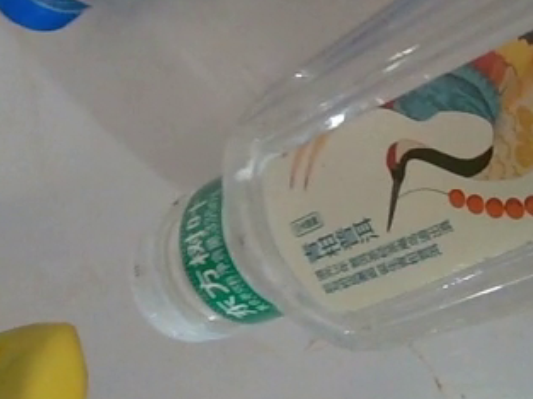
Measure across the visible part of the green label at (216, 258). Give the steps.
True size ≈ 3.3 cm
Edge pixels: (190, 199), (246, 323)
Apparent size = √((246 - 190)² + (323 - 199)²) = 136 px
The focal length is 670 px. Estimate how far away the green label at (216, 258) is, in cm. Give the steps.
Distance = focal length × true size / apparent size = 670 × 3.3 / 136 = 16.3 cm
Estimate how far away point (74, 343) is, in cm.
9.3
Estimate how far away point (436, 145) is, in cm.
10.3
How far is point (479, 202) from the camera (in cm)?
10.1
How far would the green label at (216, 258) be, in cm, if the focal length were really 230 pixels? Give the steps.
Distance = focal length × true size / apparent size = 230 × 3.3 / 136 = 5.6 cm
